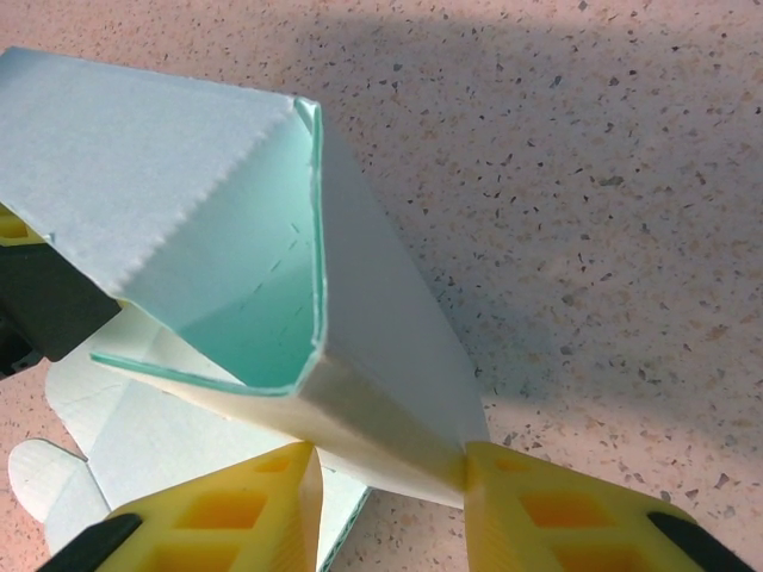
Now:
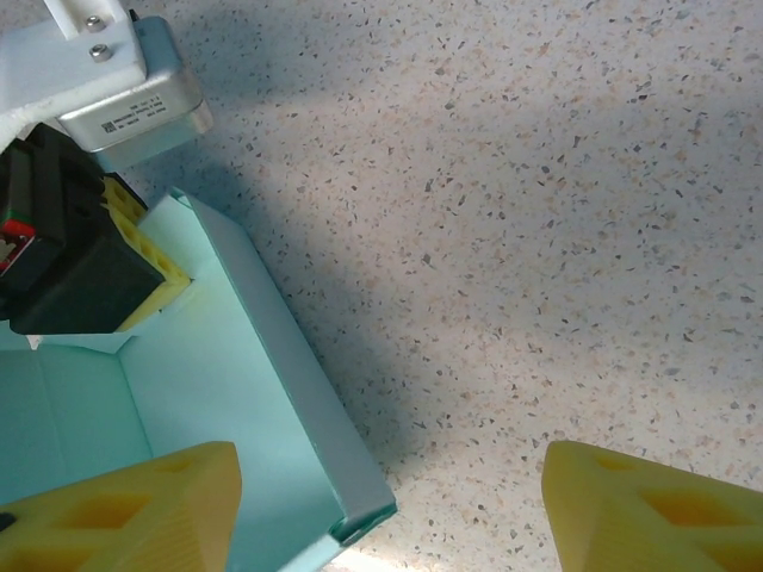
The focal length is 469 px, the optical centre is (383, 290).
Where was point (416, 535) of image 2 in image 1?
out of view
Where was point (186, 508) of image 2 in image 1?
on the gripper
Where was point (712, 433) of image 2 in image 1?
out of view
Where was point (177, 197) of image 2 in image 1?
moved
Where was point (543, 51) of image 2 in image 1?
[714, 335]
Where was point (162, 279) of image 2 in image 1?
moved
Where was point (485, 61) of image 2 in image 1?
[631, 313]
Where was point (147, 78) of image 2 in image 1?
moved
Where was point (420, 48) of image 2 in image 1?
[552, 257]
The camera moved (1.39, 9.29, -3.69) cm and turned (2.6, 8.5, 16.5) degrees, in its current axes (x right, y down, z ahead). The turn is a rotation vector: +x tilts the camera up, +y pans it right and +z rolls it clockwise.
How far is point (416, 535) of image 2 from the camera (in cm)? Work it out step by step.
In image 1: out of view, so can't triangulate
Estimated depth ≈ 18.4 cm
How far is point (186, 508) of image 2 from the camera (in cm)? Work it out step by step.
In image 1: it moves with the camera, so can't triangulate
Estimated depth ≈ 7.1 cm
